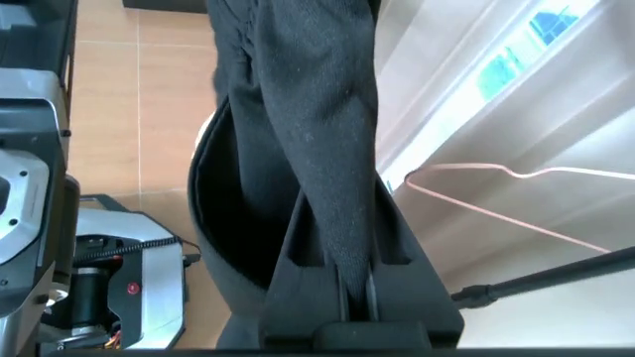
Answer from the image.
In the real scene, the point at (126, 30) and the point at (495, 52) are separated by 153.9 cm, point to point.
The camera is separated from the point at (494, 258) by 72.7 cm.
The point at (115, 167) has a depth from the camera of 117.6 cm.
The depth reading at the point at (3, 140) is 39.0 cm.
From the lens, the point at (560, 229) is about 57.9 cm away.
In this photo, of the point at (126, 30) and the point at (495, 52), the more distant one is the point at (126, 30).
